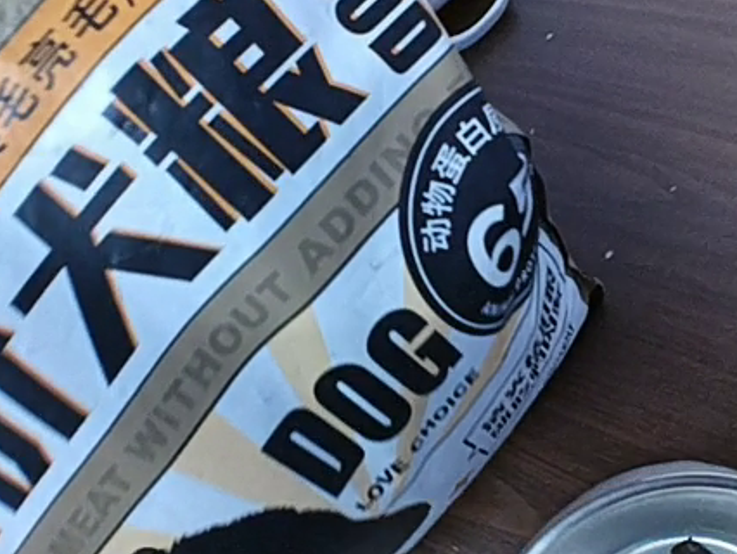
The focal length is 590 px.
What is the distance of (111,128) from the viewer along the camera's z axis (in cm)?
12.0

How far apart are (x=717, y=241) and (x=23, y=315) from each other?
0.297 meters

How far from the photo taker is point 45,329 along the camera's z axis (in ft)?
0.400

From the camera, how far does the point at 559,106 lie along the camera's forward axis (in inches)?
13.62

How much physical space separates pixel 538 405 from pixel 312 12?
212 millimetres

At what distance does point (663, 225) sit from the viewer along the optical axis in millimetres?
283

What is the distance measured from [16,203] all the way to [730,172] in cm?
32.3

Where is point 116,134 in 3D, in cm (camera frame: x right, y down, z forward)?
(-5.6, -3.1, 12.0)

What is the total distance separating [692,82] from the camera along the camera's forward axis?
1.018 ft

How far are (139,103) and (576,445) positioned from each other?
232 millimetres

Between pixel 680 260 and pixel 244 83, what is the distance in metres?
0.237

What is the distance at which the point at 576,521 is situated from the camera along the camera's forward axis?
7.18 inches

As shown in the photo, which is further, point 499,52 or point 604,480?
point 499,52

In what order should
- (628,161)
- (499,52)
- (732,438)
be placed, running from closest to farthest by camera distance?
(732,438) < (628,161) < (499,52)

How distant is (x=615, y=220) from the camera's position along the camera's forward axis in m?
0.296

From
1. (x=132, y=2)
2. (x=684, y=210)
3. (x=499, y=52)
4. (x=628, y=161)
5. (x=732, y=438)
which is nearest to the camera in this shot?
(x=132, y=2)

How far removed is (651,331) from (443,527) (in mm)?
139

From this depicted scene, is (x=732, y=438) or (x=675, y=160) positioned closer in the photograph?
(x=732, y=438)

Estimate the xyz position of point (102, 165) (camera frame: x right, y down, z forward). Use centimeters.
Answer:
(-5.9, -2.4, 12.0)

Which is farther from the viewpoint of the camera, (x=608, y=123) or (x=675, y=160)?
(x=608, y=123)

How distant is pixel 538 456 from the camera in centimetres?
26.2

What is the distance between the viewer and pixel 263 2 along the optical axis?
127mm

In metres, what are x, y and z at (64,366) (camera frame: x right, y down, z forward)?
(-0.072, 0.021, 0.126)
